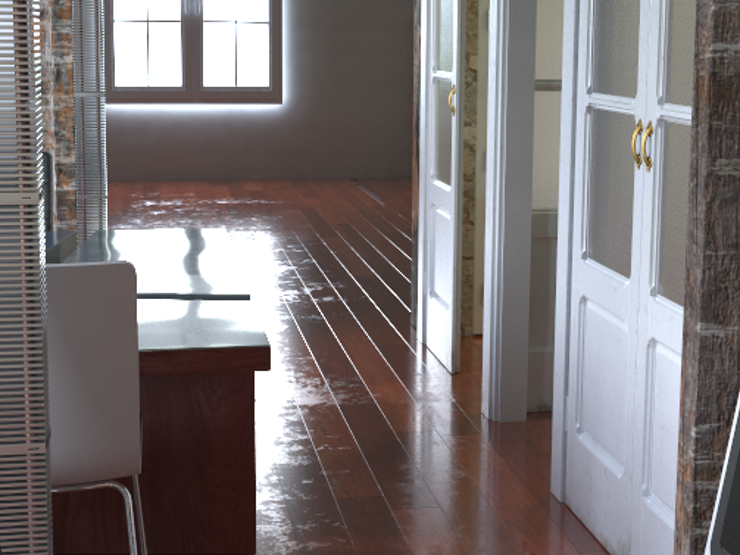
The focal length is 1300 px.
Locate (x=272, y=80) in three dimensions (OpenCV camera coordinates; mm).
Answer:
(-862, -1753, 11524)

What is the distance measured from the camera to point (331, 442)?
14.2 feet

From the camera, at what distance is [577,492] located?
3.66m

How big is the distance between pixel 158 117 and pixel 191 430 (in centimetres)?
852

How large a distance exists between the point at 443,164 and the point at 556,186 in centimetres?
83

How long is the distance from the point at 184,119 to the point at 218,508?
28.0ft

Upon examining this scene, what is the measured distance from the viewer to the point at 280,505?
148 inches

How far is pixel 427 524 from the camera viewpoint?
11.9 feet

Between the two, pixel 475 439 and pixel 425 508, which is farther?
pixel 475 439

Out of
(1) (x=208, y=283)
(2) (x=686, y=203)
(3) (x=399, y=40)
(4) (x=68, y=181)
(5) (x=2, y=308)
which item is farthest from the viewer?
(3) (x=399, y=40)

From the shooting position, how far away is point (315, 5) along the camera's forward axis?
11588 mm

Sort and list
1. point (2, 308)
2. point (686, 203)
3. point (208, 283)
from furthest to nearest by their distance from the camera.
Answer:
point (208, 283)
point (686, 203)
point (2, 308)

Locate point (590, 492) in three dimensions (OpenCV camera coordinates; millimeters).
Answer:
(598, 581, 3549)

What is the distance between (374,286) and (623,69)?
3.78m

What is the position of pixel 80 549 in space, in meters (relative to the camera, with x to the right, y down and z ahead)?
(-0.74, 0.70, 3.40)

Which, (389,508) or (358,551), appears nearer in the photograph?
(358,551)

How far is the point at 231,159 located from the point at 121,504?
8.52 meters

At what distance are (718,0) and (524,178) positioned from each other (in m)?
2.36

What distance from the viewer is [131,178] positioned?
457 inches

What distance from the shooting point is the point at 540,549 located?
345 centimetres

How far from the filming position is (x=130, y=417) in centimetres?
254

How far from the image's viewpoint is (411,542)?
350 centimetres

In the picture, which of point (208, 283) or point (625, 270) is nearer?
point (625, 270)
